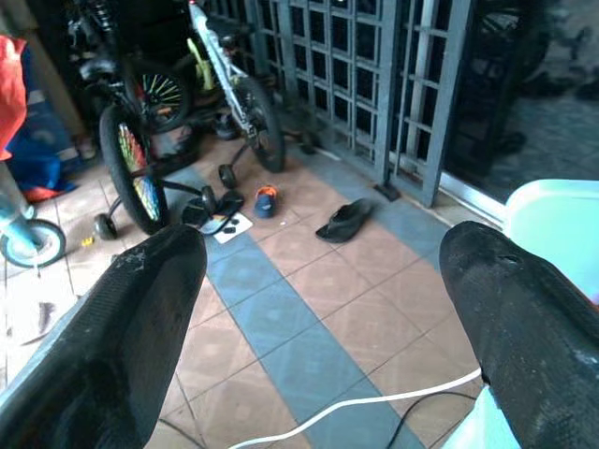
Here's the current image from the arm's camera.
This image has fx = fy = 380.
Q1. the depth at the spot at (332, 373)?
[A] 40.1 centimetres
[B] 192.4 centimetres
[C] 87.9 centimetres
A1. C

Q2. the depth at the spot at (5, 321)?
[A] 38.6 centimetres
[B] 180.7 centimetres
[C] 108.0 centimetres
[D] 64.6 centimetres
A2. C

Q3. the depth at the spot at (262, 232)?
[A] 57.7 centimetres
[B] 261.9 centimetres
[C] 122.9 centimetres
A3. C

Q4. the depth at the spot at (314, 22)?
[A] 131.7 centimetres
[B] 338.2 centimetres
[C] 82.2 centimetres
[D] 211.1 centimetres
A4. A

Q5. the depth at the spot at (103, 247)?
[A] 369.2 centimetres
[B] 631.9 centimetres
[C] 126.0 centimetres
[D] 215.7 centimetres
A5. C

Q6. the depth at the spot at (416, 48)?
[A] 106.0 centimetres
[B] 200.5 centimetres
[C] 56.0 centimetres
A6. A

